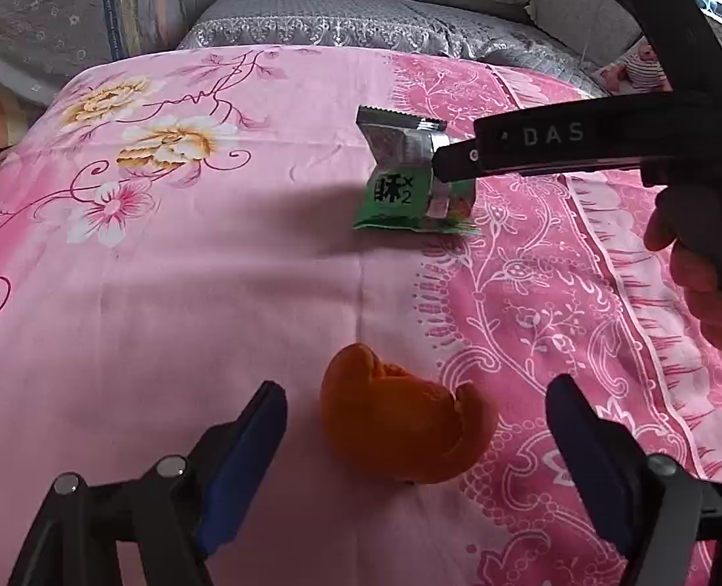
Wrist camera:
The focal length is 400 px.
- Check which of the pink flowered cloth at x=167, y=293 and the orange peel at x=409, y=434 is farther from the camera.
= pink flowered cloth
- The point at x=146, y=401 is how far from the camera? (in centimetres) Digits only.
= 15.1
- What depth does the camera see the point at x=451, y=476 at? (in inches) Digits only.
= 5.0
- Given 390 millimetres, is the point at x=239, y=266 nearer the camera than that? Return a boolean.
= True
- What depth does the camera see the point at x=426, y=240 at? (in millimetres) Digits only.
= 230
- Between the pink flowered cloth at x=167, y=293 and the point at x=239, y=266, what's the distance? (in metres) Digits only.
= 0.040
